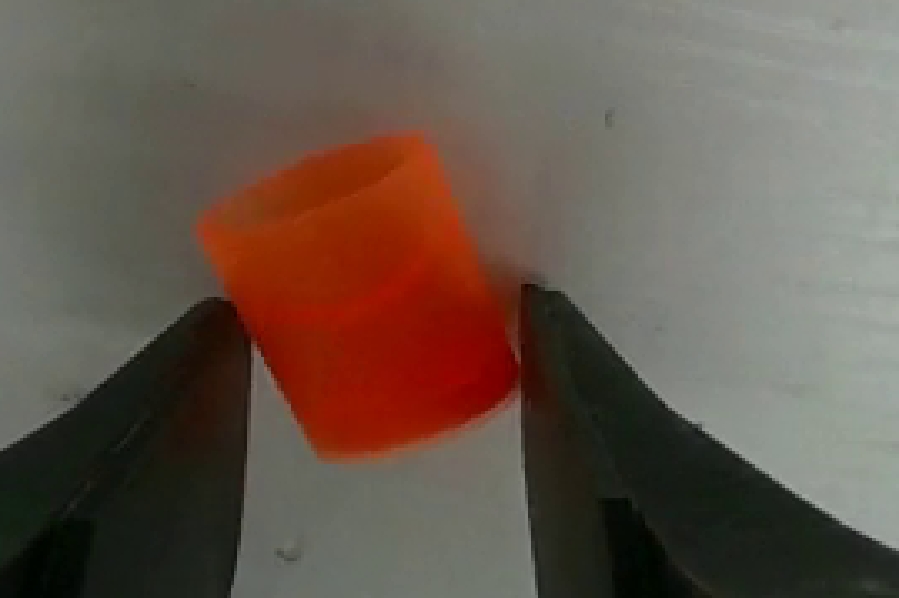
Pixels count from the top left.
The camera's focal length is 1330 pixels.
Input: To grasp the orange cap, what opening width is needed?
Output: 1.0 inches.
Input: How far into the scene is the orange cap, counting from the camera?
Output: 5.3 inches.
